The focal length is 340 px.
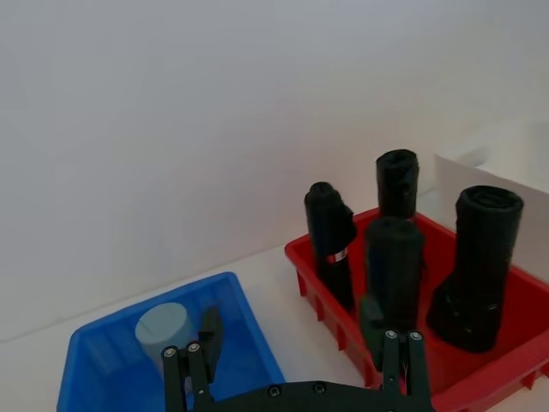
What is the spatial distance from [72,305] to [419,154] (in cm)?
57.1

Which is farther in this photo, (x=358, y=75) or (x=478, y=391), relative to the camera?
(x=358, y=75)

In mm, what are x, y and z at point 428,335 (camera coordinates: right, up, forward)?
(160, -140, 352)

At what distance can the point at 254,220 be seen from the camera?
19.84 inches

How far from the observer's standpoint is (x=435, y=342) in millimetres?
343

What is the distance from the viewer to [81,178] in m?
0.391

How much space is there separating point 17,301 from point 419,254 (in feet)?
1.537

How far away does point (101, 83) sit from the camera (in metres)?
0.362

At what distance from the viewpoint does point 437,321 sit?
34.0cm

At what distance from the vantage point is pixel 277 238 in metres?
0.535

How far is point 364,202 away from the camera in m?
0.570

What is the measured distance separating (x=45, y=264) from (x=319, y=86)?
418mm

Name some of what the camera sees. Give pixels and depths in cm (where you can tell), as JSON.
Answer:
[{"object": "jar lid", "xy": [165, 330], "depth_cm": 30.1}, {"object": "blue box", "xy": [244, 331]}]

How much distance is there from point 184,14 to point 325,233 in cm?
28.1

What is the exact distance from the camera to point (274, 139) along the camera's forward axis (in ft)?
1.523

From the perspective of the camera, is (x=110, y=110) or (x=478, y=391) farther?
(x=110, y=110)

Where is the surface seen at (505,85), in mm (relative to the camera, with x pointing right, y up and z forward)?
(394, 199, 575)
